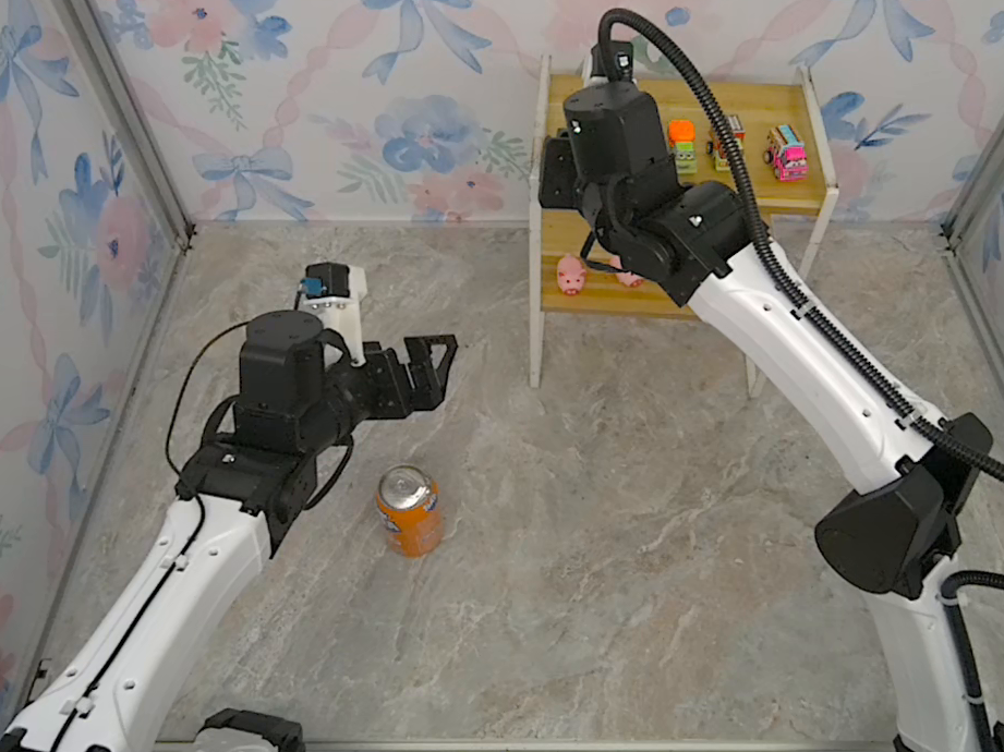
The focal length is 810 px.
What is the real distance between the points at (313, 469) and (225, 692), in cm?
38.1
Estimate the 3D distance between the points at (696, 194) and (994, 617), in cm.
62.4
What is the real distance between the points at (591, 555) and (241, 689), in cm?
38.9
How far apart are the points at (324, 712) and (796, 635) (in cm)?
49.4
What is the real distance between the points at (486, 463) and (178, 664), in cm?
53.6
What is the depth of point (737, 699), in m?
0.820
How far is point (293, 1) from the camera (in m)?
0.994
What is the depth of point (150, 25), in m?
1.009
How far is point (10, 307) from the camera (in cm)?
87.5
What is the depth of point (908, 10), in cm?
100.0
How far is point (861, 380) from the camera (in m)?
0.536
